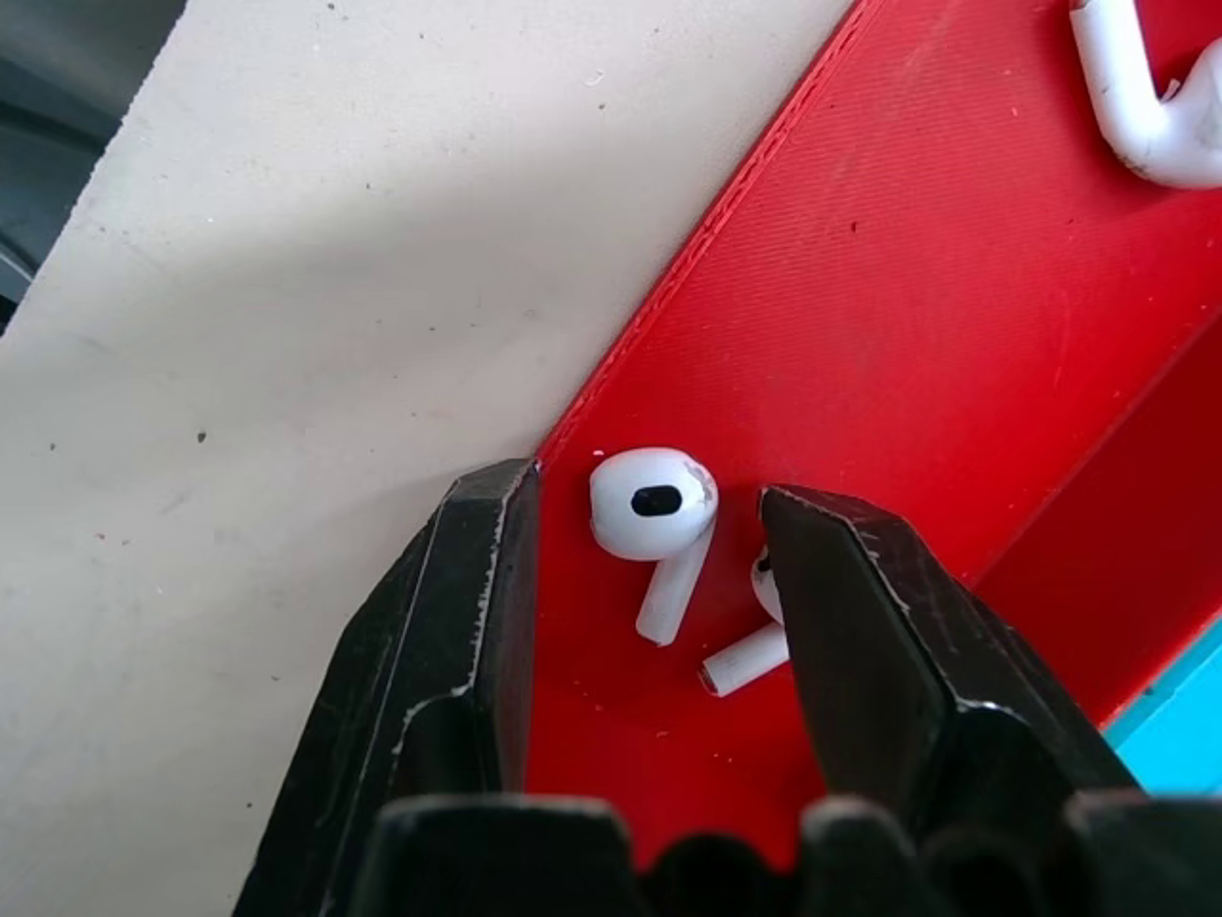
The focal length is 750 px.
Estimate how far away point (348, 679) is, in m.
0.063
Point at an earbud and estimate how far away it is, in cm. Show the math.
Location: (652, 495)
Edge pixels: (653, 447), (653, 640)
Size in the image = 640 - 447 = 193 px
Actual size ~ 2.8 cm
Depth = focal length * actual size / size in the image = 750 * 2.8 / 193 = 10.9 cm
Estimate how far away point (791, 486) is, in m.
0.107
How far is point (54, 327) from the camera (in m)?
0.095
